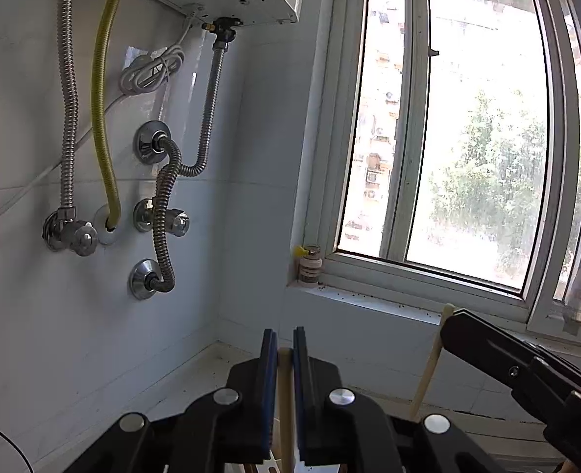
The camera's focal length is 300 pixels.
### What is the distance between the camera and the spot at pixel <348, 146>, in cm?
57.8

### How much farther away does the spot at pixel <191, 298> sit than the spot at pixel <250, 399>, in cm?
47.0

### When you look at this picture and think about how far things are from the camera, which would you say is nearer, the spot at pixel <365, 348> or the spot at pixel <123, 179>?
spot at pixel <123, 179>

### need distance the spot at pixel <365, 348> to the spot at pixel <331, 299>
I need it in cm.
11.8

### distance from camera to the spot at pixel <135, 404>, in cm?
41.3

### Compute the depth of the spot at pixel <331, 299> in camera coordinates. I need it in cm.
54.9

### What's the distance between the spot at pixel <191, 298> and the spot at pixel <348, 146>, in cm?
42.5

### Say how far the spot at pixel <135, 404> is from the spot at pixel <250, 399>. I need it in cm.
48.8

